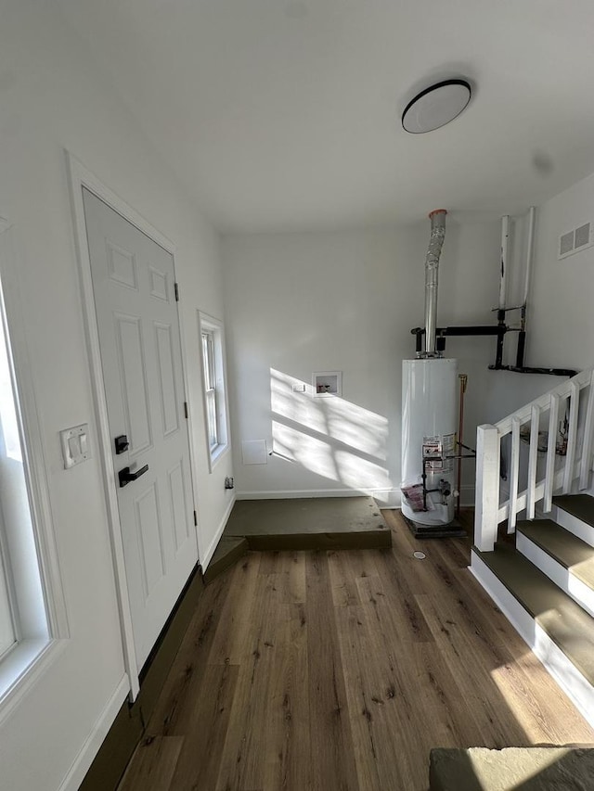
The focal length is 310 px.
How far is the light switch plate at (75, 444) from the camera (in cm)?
101.6
